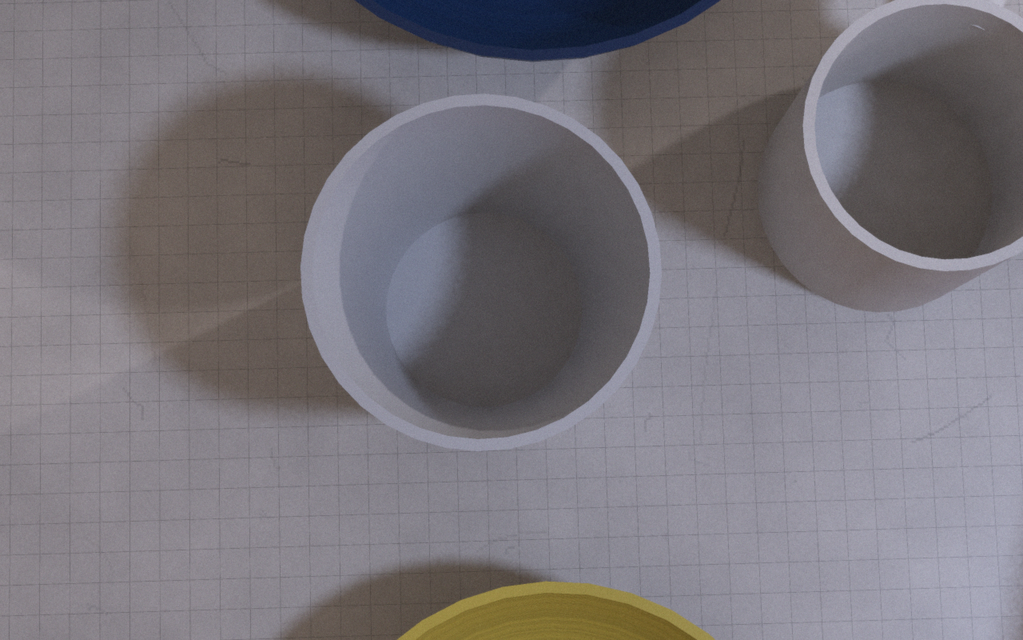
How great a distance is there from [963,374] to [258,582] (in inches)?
8.51

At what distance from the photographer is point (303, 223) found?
20.09 inches

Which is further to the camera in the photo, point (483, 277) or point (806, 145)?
point (483, 277)

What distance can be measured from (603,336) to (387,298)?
7.2cm

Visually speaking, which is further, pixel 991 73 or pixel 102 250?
pixel 102 250

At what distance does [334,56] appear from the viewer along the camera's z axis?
1.696 ft

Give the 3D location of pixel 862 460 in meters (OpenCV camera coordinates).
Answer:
(0.103, 0.041, 0.502)

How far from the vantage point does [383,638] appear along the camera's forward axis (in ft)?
1.623

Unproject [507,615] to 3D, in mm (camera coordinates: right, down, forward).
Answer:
(-1, 81, 467)

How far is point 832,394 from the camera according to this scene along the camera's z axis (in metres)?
0.505

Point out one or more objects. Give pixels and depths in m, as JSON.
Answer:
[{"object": "cup", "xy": [481, 272], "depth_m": 0.504}]

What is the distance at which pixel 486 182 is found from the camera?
48.4 centimetres

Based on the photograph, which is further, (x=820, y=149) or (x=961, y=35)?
(x=820, y=149)

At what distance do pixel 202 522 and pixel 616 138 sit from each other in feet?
0.549

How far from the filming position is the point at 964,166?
509 mm

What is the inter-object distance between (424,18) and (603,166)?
0.280ft

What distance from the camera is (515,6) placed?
1.661 ft

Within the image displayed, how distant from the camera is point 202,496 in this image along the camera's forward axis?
1.639 ft
